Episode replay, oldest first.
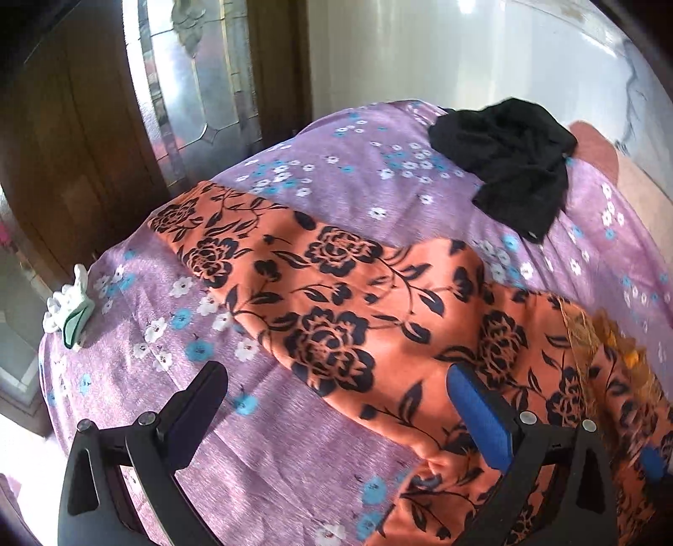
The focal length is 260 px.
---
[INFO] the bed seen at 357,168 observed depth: 14.0 inches
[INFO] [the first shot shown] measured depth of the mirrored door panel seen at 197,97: 19.1 inches
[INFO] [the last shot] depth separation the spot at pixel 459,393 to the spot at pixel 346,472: 1.4 inches
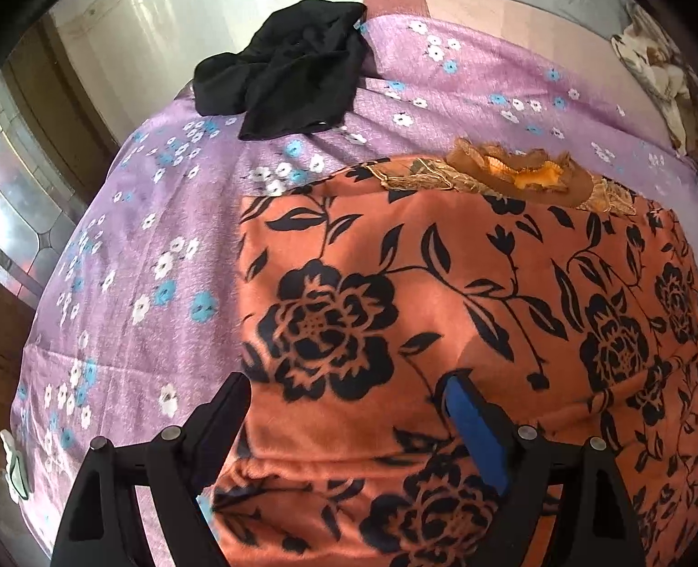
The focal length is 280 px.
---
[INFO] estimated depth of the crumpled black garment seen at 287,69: 10.6 inches
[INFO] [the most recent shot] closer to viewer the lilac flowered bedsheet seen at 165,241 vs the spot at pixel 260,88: the lilac flowered bedsheet seen at 165,241
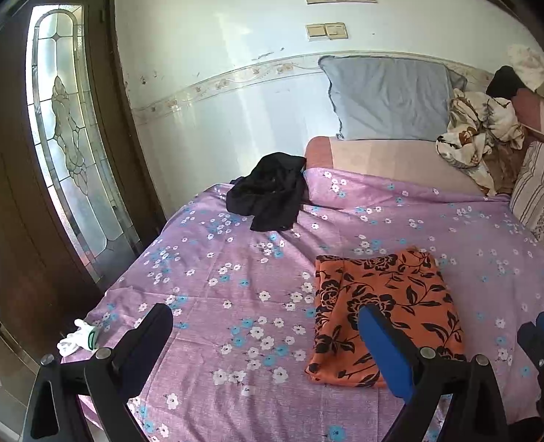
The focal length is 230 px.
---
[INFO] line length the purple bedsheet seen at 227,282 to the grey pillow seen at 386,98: 33.1 inches
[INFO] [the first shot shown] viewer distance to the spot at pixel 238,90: 22.1 inches
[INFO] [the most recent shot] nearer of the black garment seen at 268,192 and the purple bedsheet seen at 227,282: the purple bedsheet
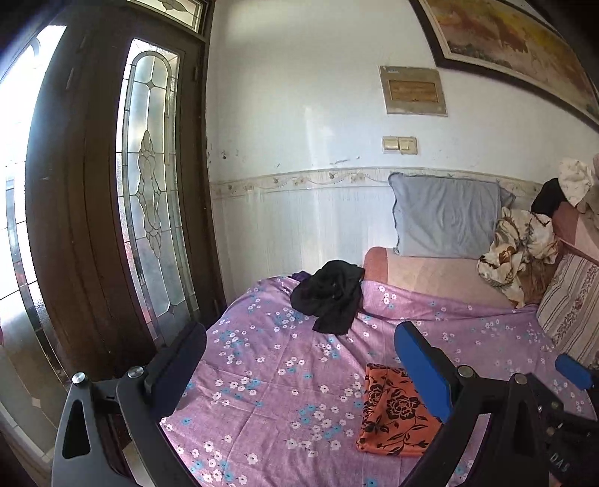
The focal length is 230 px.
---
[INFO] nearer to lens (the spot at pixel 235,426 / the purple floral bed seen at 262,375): the spot at pixel 235,426
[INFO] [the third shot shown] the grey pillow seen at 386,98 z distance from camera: 27.4 inches
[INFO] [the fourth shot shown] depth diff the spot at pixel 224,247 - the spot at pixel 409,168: 16.8 inches
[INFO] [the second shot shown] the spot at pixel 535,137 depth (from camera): 9.6 inches
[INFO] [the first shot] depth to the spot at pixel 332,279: 9.0 inches
